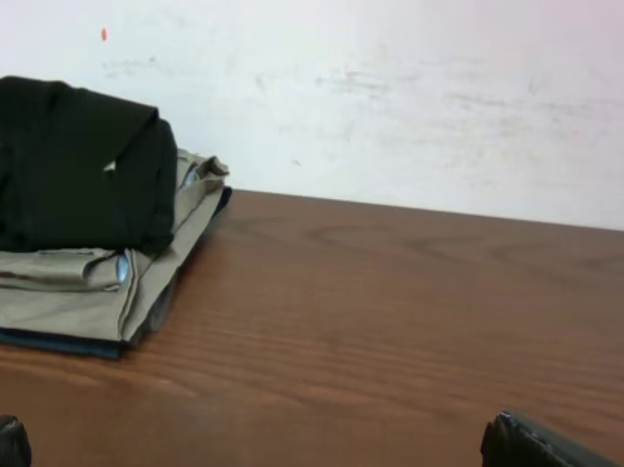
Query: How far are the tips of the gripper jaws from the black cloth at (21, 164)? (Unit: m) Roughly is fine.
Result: 0.33m
